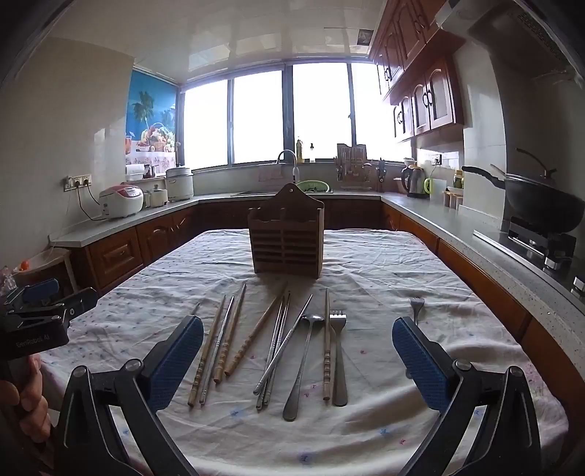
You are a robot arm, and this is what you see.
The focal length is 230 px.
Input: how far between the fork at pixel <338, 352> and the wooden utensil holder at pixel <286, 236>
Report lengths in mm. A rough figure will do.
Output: 254
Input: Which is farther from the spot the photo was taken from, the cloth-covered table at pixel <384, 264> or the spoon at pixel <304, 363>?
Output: cloth-covered table
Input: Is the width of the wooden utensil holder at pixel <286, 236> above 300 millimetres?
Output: no
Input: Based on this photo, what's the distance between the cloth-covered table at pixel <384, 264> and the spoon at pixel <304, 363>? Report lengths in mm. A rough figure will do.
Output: 340
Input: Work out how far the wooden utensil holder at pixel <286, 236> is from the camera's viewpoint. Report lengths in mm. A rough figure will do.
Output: 443
